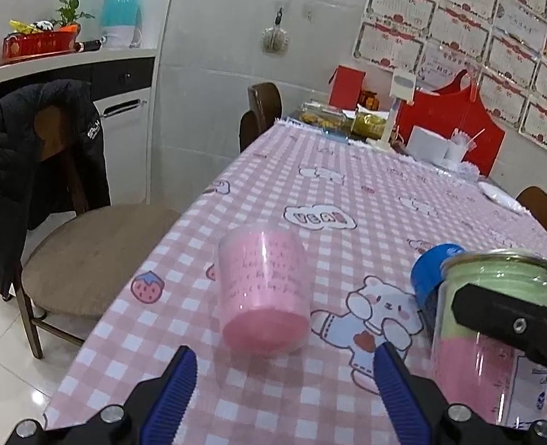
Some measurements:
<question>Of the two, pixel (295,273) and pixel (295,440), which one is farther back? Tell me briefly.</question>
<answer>Farther: pixel (295,273)</answer>
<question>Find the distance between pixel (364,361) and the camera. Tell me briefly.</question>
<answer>I'd estimate 8.2 inches.</answer>
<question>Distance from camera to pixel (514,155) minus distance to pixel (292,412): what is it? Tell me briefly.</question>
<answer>Roughly 38.7 inches.</answer>
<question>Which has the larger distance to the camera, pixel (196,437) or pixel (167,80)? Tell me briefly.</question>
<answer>pixel (167,80)</answer>
